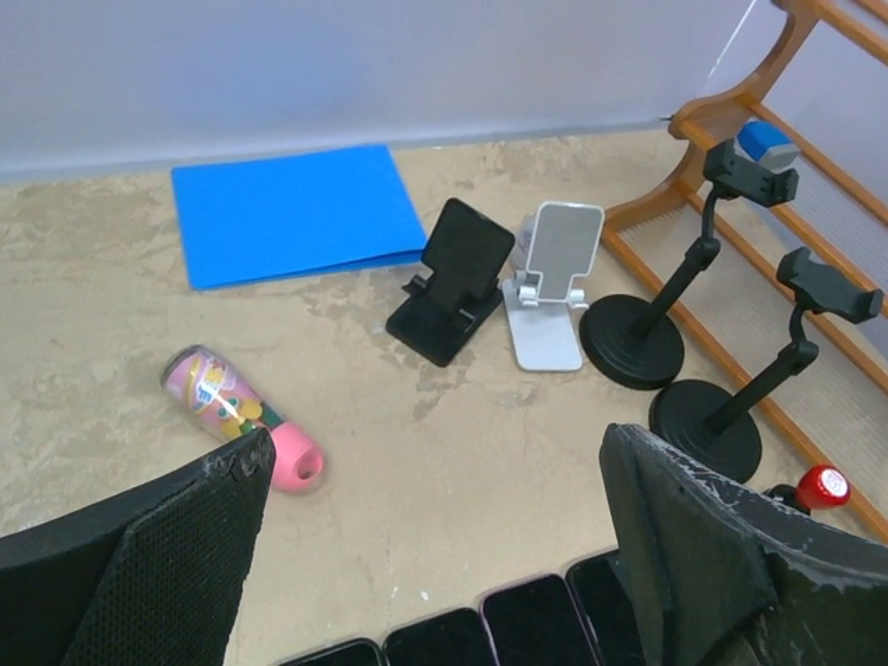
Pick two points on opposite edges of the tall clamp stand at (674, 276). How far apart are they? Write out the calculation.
Physical size ≈ 22.6 cm
Edges: (609, 376), (751, 161)
Apparent size = √((751 - 609)² + (376 - 161)²) = 258 px
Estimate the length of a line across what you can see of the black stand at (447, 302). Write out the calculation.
Physical size ≈ 13.6 cm
Edges: (421, 354), (490, 219)
Apparent size = √((490 - 421)² + (354 - 219)²) = 152 px
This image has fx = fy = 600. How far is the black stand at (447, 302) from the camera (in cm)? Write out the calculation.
Distance from the camera = focal length × physical size / apparent size = 600 × 13.6 / 152 = 53.7 cm
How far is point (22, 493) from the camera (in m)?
0.394
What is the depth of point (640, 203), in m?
0.695
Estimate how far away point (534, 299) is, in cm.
56.0
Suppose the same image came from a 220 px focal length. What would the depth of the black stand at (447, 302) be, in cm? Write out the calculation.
Distance from the camera = focal length × physical size / apparent size = 220 × 13.6 / 152 = 19.7 cm
